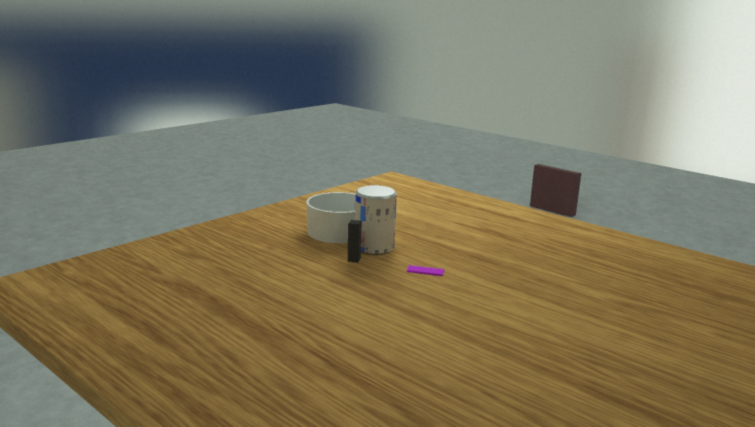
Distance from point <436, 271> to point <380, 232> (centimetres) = 13 centimeters
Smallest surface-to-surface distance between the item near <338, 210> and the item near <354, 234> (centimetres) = 7 centimeters
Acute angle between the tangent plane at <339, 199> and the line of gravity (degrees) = 1 deg
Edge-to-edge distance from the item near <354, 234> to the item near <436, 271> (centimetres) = 9 centimeters
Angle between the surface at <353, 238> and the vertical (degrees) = 1 deg
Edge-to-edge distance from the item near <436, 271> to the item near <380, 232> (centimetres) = 6 centimeters
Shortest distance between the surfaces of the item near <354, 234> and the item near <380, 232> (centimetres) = 2 centimeters
